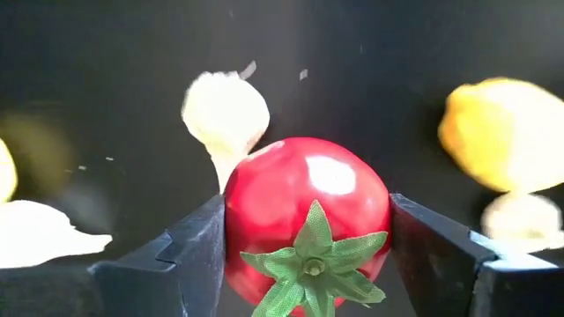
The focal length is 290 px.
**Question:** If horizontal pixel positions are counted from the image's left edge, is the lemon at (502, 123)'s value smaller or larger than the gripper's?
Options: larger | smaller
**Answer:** larger

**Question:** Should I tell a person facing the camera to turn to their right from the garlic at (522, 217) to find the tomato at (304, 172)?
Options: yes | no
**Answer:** yes

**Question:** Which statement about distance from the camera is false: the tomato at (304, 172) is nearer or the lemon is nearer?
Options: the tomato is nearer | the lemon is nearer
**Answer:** the lemon is nearer

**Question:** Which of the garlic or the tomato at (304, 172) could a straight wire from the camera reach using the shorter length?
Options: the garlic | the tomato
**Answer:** the tomato

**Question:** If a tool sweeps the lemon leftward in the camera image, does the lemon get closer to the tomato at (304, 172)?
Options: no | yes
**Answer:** yes

